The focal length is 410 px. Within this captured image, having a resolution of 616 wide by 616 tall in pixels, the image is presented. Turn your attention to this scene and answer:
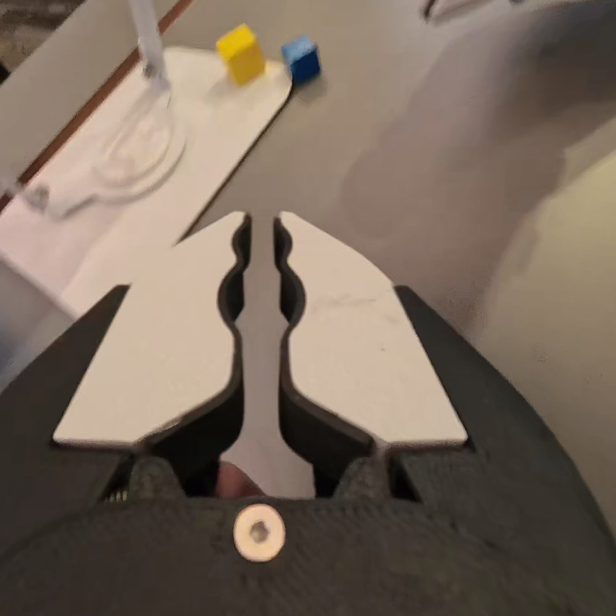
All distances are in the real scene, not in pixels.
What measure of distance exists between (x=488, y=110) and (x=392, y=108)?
0.179 feet

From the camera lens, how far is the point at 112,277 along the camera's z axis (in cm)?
24.4

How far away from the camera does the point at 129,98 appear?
1.030 ft

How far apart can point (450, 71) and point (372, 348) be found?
0.245 metres

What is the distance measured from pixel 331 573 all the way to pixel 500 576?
0.019m

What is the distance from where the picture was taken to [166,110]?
289mm

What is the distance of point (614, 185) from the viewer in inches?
7.98

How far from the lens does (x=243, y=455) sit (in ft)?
0.637

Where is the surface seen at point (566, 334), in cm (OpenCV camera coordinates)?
(10.4, 0.8, 18.5)

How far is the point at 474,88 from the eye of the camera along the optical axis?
24.2 cm

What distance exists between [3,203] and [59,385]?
0.336 m

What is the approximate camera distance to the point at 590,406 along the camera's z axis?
0.573 feet

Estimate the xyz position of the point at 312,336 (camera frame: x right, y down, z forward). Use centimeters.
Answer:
(0.0, 0.5, 8.3)

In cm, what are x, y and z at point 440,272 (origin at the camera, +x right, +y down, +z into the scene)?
(6.2, -2.0, 20.5)

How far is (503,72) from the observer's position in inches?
9.50

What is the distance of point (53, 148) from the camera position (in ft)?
1.043
